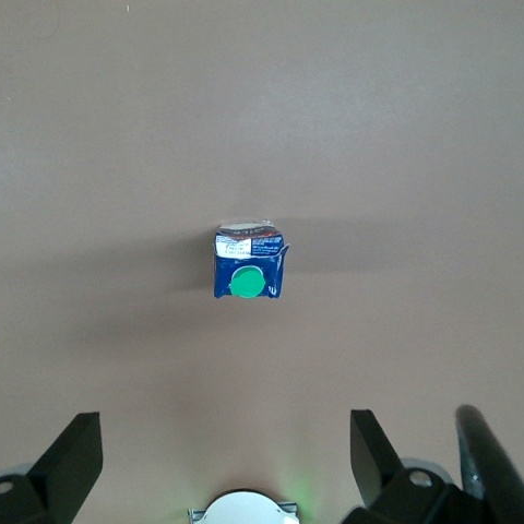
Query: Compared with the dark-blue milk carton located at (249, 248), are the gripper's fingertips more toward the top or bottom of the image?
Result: The gripper's fingertips are closer to the bottom edge than the dark-blue milk carton located at (249, 248).
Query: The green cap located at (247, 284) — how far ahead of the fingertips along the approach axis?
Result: I'd say 10.2 in.
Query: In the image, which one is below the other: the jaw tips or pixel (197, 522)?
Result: Pixel (197, 522) appears below the jaw tips in the image.
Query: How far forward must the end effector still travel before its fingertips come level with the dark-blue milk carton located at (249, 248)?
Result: 10.2 in.
